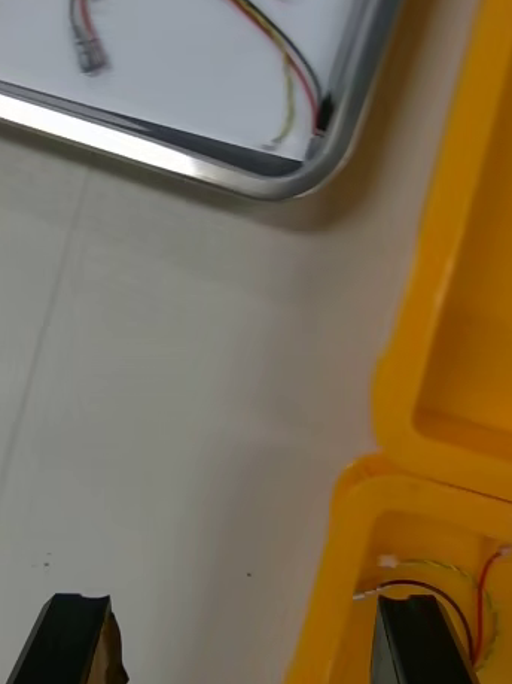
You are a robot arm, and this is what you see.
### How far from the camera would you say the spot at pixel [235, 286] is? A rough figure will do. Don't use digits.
Thirty-one centimetres

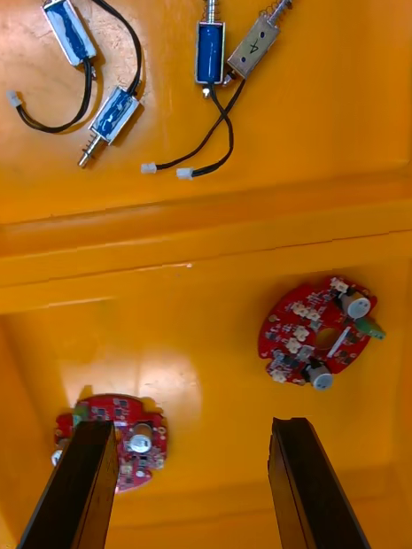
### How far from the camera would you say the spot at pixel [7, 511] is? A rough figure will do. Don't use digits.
Twenty-four centimetres

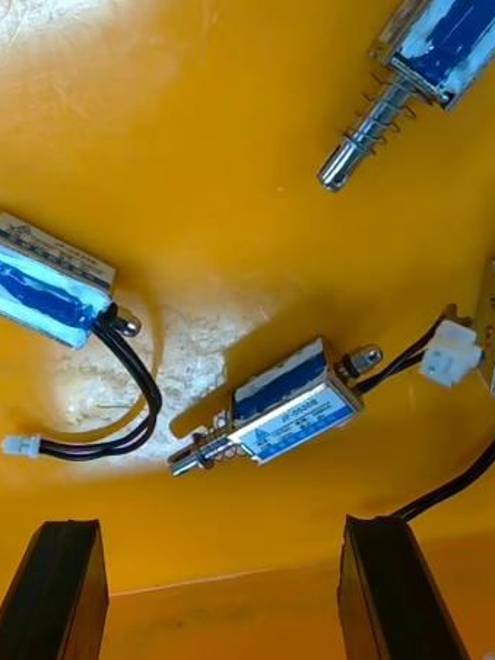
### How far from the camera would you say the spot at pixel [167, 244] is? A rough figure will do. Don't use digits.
Twelve centimetres

